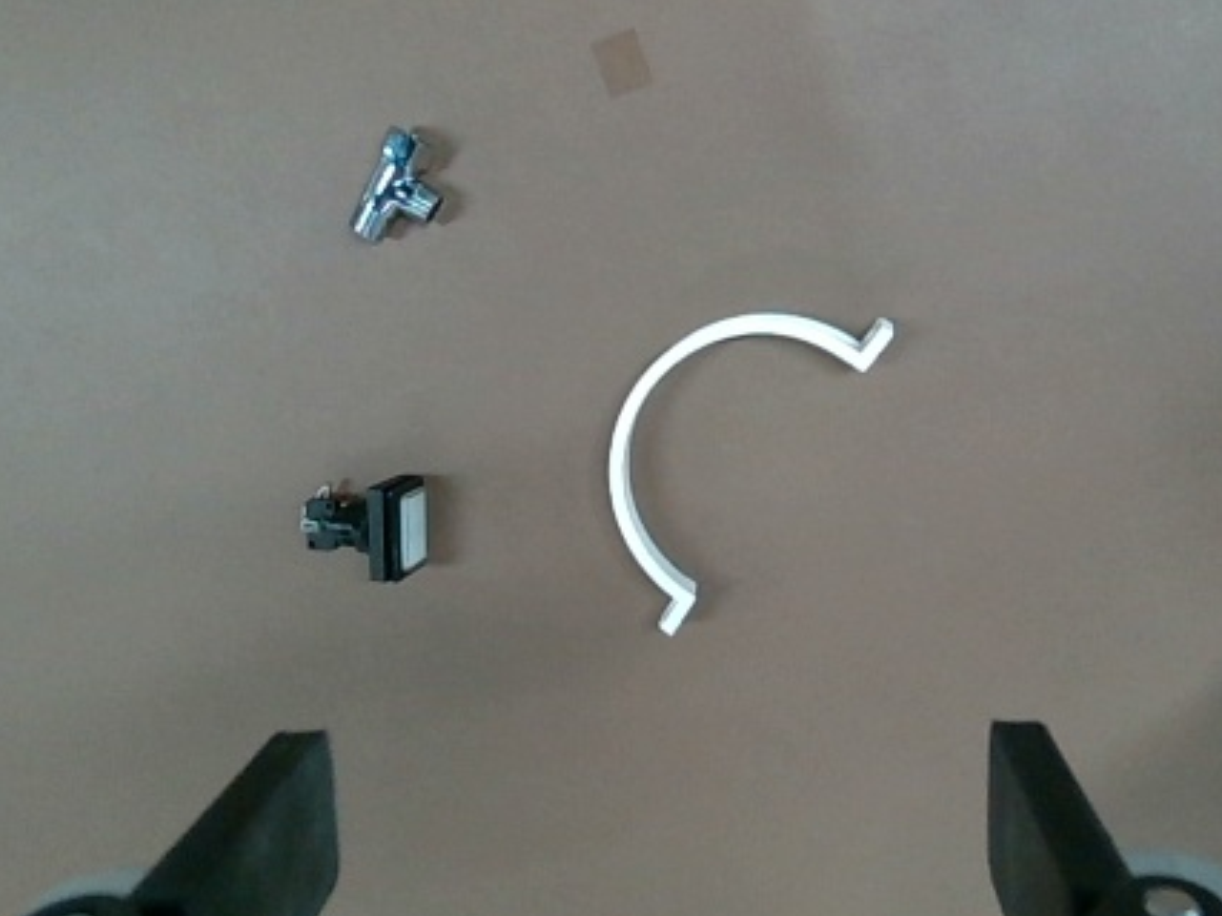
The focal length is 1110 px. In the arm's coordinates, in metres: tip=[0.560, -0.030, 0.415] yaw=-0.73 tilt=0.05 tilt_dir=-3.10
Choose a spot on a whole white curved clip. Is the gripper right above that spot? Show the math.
Whole white curved clip: pixel (756, 324)
Spot straight below the gripper: (743, 352)
Offset right in the image: about 0.007 m
Offset up in the image: about 0.015 m
Image right, in the arm's axes = (cos(yaw), sin(yaw)) = (cos(-0.73), sin(-0.73)) = (0.745, -0.667)
Image up, in the arm's axes = (-sin(yaw), cos(yaw)) = (0.667, 0.745)
Move = offset right * image right + offset up * image up = 0.007 * (0.745, -0.667) + 0.015 * (0.667, 0.745) = (0.015, 0.007) m
New position = tip + move = (0.560, -0.030) + (0.015, 0.007) = (0.575, -0.023) m
Distance to move = sqrt(0.015^2 + 0.007^2) = 0.017 m
Lined up (within 0.02 m)? 0.017 < 0.02, so yes
